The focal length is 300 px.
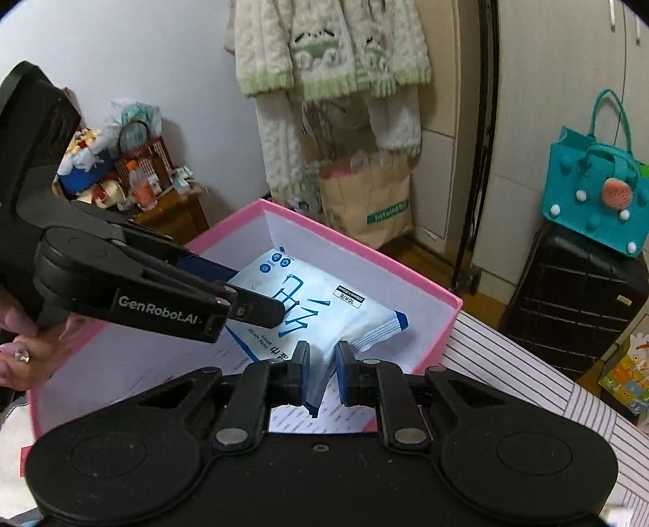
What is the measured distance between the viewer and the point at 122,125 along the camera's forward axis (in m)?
0.793

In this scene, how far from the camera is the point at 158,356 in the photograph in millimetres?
265

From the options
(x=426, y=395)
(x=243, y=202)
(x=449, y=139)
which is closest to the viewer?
(x=426, y=395)

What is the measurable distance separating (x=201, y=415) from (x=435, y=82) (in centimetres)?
109.0

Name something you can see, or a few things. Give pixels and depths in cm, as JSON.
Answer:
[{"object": "box", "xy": [365, 255], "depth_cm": 21.1}, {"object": "striped tablecloth", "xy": [527, 365], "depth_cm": 23.4}]

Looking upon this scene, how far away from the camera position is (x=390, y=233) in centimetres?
105.7

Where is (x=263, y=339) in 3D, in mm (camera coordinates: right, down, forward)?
(-35, 36, 185)

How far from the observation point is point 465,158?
955mm

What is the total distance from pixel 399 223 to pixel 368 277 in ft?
2.967

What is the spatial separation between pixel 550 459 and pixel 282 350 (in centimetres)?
14.9

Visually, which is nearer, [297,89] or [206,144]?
[297,89]

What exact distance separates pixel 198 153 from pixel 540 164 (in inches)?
50.63

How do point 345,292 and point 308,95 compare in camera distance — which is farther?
point 308,95

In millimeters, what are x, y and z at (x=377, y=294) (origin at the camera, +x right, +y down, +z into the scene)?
(43, 10, 225)

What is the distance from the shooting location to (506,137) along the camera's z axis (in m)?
0.655

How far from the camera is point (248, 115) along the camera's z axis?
1.208 m

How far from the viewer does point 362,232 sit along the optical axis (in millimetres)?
1016

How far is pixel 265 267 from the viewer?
221 millimetres
